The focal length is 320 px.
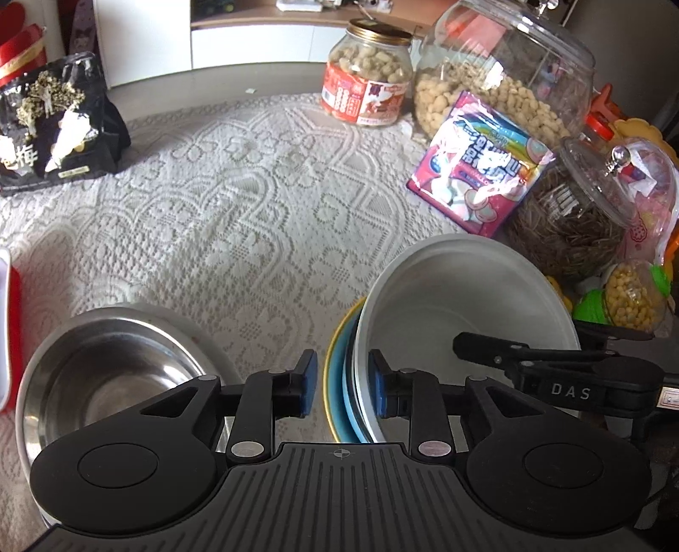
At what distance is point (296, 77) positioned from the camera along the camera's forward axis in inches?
49.01

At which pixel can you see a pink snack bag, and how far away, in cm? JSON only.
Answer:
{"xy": [480, 166], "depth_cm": 31.2}

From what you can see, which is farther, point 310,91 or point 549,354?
point 310,91

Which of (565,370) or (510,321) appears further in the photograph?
(510,321)

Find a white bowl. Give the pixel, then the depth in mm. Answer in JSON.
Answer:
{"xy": [458, 310], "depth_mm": 187}

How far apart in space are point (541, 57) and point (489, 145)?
6.59 inches

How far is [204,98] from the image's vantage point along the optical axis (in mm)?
1069

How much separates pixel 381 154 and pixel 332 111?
0.102 m

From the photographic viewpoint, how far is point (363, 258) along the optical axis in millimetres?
306

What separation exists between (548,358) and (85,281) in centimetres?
37.2

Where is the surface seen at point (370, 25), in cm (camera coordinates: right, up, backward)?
(4.0, 33.8, -32.0)

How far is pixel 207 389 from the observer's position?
0.274 ft

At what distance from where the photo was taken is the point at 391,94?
0.371 m

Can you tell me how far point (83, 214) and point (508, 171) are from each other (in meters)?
0.477

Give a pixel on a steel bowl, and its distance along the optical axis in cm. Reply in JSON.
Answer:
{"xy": [106, 382], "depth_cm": 18.7}

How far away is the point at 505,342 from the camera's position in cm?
16.5

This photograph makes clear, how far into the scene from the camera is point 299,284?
27.9 cm

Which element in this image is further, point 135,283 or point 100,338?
point 135,283

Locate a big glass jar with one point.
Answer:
(505, 81)

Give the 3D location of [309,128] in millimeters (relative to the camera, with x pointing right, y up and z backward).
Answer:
(-42, 204, -394)

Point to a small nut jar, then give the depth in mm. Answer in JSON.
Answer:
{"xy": [367, 81], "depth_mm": 348}

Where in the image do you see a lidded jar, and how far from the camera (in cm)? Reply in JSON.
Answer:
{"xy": [582, 212], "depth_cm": 25.4}

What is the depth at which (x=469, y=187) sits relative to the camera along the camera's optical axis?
329 millimetres
